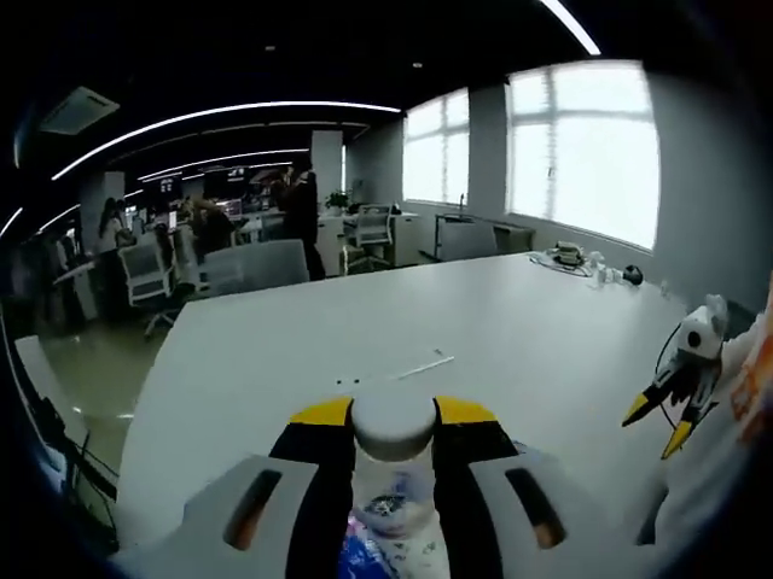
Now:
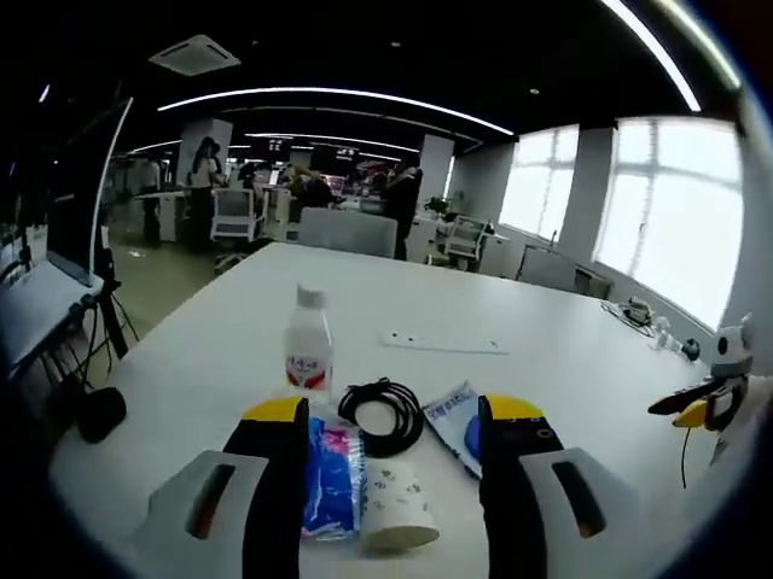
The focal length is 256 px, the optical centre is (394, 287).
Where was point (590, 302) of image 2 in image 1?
[517, 259]
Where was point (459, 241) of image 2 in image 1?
[369, 230]
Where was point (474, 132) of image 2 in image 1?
[360, 117]
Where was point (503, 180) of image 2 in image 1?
[398, 157]
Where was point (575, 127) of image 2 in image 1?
[464, 90]
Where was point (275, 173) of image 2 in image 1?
[174, 213]
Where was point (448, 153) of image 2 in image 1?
[338, 144]
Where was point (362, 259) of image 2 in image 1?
[279, 293]
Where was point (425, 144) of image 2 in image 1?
[313, 140]
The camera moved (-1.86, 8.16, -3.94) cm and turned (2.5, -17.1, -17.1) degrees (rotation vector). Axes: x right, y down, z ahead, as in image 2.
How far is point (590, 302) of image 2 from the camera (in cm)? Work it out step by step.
Match in image 1: (517, 259)
Lens distortion: too large to triangulate
Depth ≈ 109.9 cm
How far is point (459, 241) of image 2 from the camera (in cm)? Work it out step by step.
Match in image 1: (369, 230)
Lens distortion: small
With the camera's turn undone = (369, 230) rotated by (-2.5, 17.1, 17.1) degrees = (462, 247)
Shift in y = 247 − 241 = 6 px, too small to triangulate
Depth ≈ 328.0 cm
